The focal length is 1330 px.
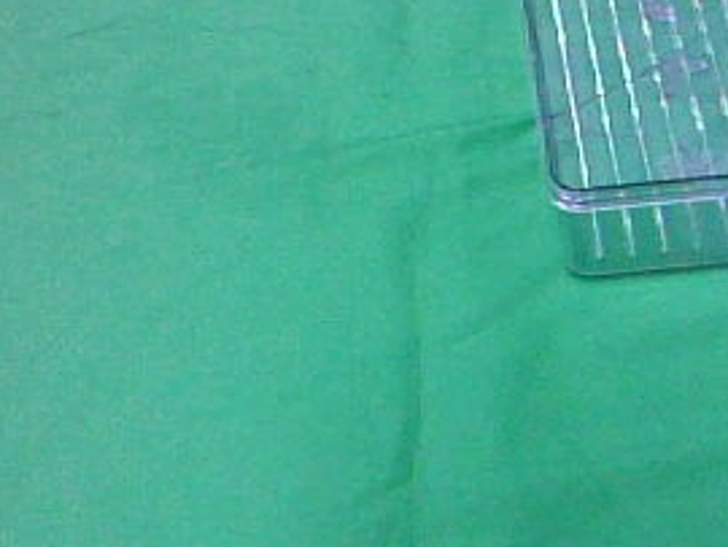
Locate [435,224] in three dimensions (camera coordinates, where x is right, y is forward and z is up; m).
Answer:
(0.025, 0.460, 0.017)

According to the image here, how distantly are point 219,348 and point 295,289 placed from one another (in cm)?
3.2

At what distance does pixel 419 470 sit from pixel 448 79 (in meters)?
0.164

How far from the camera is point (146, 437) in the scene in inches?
16.67

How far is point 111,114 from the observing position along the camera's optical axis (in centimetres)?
51.0

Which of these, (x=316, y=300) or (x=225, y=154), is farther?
(x=225, y=154)

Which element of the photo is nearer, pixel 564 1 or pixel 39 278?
pixel 39 278

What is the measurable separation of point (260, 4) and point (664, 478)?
0.851ft

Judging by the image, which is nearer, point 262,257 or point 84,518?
point 84,518

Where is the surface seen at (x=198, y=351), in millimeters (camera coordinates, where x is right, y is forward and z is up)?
(-54, 440, -25)

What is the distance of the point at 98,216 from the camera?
1.574 feet

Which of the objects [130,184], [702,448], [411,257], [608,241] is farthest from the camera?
[130,184]

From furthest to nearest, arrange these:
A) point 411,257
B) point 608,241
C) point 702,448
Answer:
1. point 411,257
2. point 608,241
3. point 702,448

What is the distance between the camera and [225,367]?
435mm

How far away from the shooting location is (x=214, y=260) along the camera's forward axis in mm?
462

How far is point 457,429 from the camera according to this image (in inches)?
16.19

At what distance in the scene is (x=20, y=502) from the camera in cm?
41.6

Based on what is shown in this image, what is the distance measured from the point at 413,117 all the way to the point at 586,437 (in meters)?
0.148

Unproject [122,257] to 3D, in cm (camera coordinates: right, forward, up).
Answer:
(-8.3, 46.8, 0.6)

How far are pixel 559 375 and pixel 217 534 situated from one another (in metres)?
0.114

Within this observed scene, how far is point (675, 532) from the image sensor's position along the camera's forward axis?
1.253 ft

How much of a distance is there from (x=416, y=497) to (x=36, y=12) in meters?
0.273

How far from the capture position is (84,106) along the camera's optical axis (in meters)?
0.514
